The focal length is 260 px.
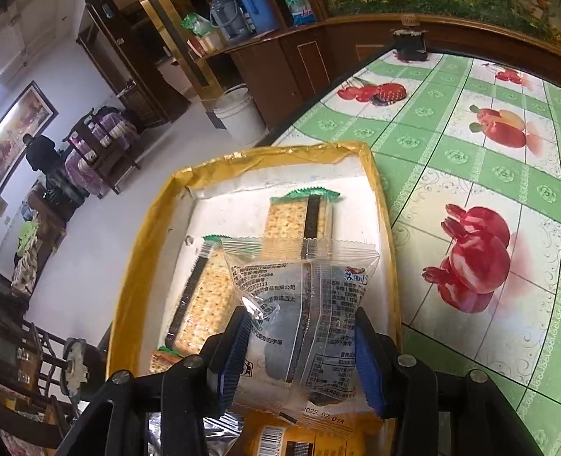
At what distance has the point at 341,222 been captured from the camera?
190 millimetres

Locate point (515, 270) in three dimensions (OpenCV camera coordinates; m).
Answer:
(0.159, 0.026, 0.116)

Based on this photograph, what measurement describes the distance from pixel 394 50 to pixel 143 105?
372.8cm

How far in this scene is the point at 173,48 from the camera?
62.06 inches

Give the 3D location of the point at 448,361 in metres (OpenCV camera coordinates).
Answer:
(0.097, 0.076, 0.110)

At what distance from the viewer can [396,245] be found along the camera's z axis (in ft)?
0.55

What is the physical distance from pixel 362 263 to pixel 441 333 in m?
0.07

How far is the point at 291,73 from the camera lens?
119.9 centimetres

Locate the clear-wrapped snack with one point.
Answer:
(303,293)

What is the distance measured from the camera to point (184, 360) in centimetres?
7.3

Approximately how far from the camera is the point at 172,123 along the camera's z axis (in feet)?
10.15

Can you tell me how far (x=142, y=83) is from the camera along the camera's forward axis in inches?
105.76

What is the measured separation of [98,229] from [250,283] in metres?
2.86

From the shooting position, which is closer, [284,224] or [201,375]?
[201,375]

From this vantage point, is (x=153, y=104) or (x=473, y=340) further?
(x=153, y=104)

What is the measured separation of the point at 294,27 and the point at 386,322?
1.44 m

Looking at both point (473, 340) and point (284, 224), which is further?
point (284, 224)

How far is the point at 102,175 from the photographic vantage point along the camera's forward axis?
7.795 feet
